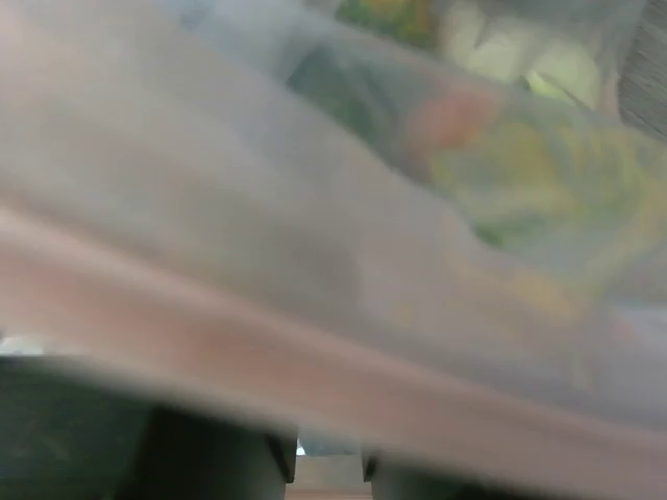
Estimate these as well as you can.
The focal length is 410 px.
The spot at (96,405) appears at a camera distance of 3.3 cm.
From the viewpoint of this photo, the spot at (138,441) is 3.3 cm away.
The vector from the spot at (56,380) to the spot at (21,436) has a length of 0.5 cm.
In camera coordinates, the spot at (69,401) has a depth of 3.3 cm.
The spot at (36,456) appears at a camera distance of 3.0 cm.
